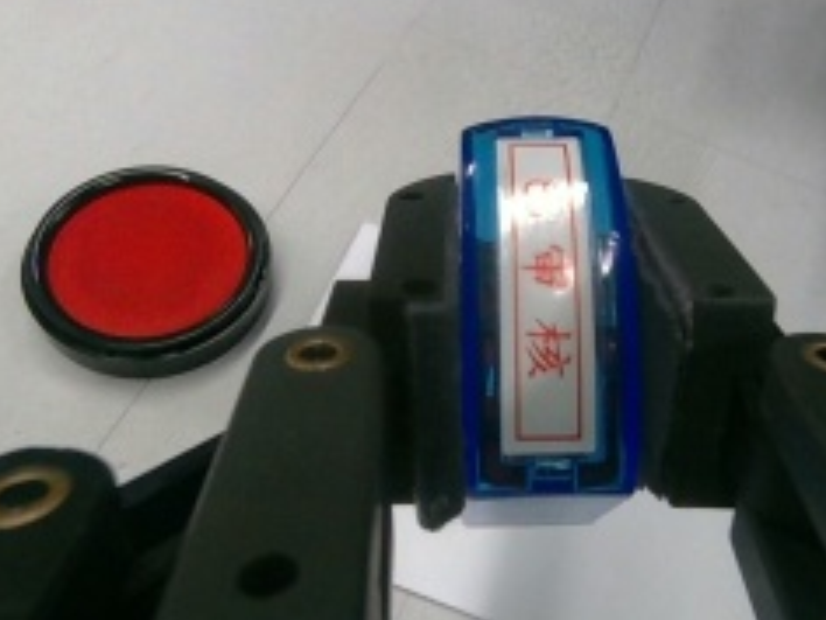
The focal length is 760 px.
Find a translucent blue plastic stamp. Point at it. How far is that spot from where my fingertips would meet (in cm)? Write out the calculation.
Where the fingertips would meet: at (516, 282), depth ≈ 10.8 cm
Translucent blue plastic stamp: at (547, 239), depth ≈ 10.1 cm
Ahead = object depth - fingertip depth = 10.1 - 10.8 = -0.7 cm
Right of the fingertips ≈ 0.4 cm
Down from the fingertips ≈ -0.5 cm
Total distance = √(ahead² + right² + down²) = √((-0.7)² + 0.4² + (-0.5)²) = 0.9 cm
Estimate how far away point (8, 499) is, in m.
0.062
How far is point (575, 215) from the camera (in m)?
0.102
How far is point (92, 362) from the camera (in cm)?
20.8
